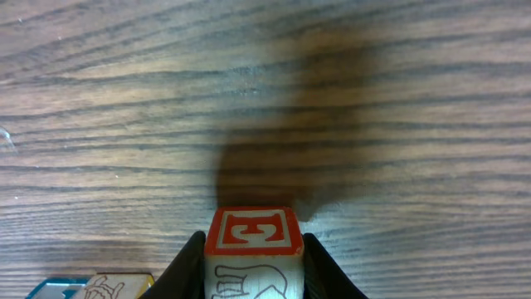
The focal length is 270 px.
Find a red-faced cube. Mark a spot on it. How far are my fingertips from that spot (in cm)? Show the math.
Where the fingertips would meet: pixel (262, 247), depth ≈ 9.5 cm
Red-faced cube: pixel (253, 246), depth ≈ 7.9 cm
Ahead = object depth − fingertip depth = 7.9 − 9.5 = -1.6 cm
Right of the fingertips ≈ -0.3 cm
Down from the fingertips ≈ -0.6 cm
Total distance = √(ahead² + right² + down²) = √((-1.6)² + (-0.3)² + (-0.6)²) = 1.7 cm
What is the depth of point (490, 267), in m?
0.105
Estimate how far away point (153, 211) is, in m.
0.114
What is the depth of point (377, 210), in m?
0.101
